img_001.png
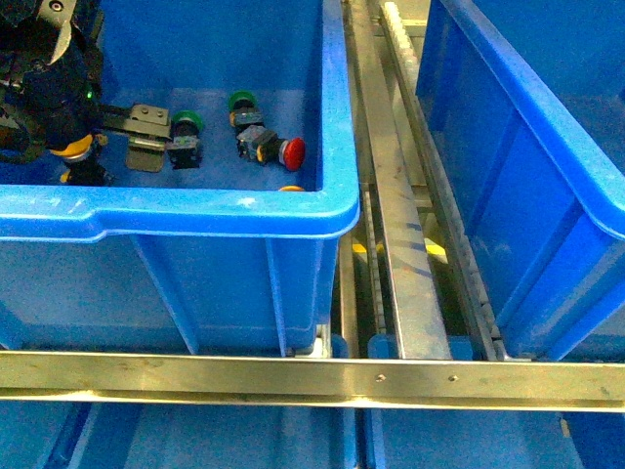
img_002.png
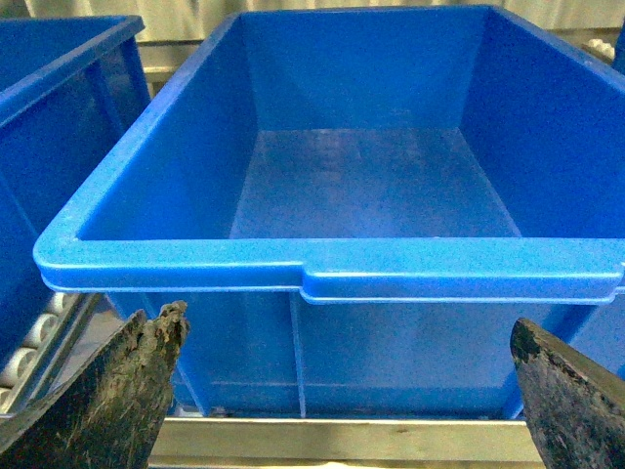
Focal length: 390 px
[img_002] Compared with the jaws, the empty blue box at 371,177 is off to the right.
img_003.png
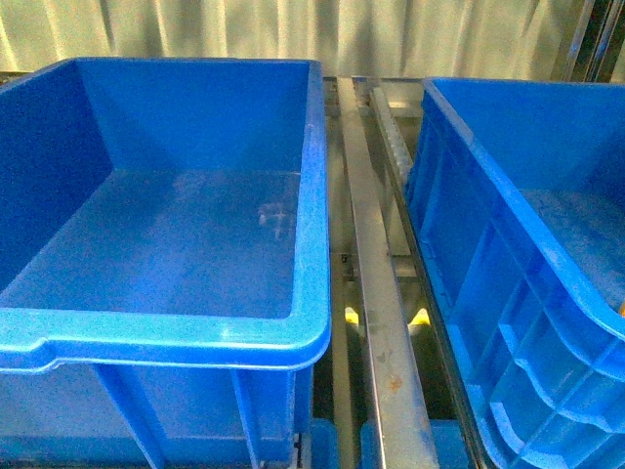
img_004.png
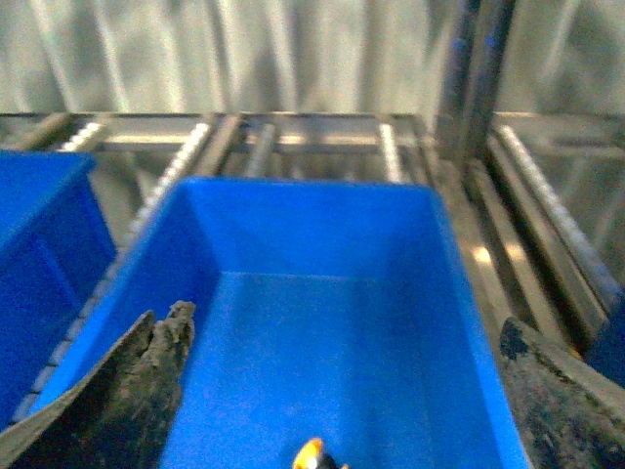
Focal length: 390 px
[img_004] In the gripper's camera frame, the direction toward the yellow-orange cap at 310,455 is down.
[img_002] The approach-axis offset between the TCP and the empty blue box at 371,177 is 41 centimeters.
